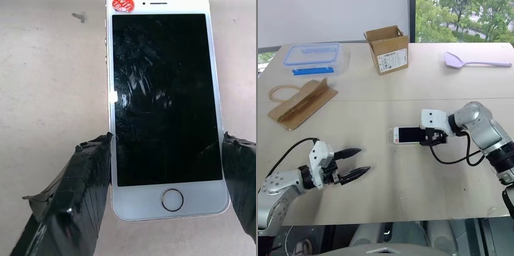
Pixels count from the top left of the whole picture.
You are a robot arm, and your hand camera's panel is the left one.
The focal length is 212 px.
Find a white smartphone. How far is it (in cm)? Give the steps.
Pixel: (163, 102)
Opposite edges: (109, 111), (219, 107)
Apparent span = sqrt((219 - 109)^2 + (111 - 107)^2) = 110 px
Physical span ≈ 5.4 cm
Distance from the camera = focal length * physical span / apparent span = 212 * 5.4 / 110 = 10.4 cm
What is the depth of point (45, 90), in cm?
11.2
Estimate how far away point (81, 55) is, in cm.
11.8
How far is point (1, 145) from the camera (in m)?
0.10
